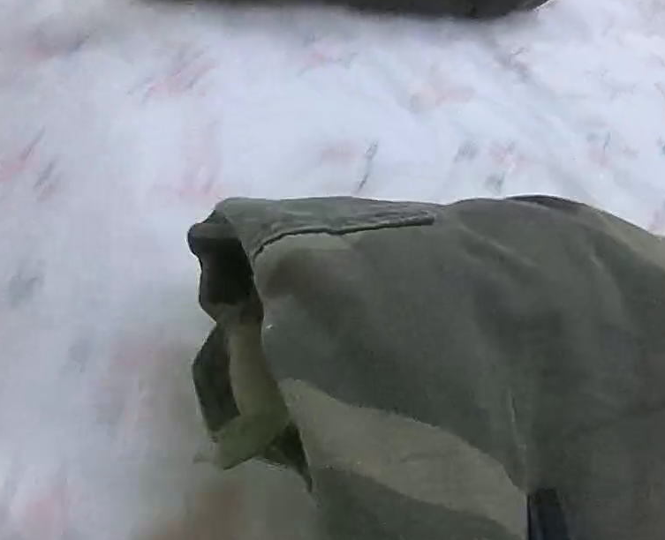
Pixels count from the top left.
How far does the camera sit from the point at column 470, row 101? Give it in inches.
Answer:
Approx. 14.2in
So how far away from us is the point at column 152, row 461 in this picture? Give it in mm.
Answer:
Approx. 204mm
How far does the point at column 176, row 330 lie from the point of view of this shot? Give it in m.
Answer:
Approx. 0.235m
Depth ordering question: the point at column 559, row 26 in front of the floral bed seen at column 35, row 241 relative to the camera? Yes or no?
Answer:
No
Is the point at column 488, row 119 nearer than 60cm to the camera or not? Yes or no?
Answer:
Yes
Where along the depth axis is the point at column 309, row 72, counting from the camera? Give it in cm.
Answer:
Approx. 33.6cm
